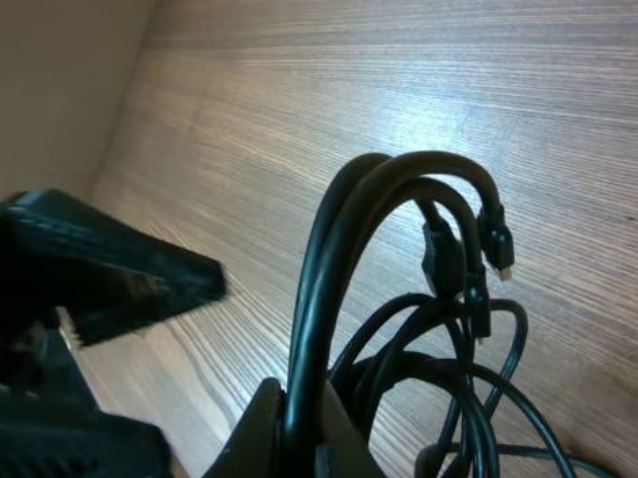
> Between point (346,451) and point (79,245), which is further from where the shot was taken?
point (79,245)
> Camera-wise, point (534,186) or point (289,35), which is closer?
point (534,186)
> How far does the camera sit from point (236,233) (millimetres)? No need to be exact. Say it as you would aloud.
four hundred seventy-four millimetres
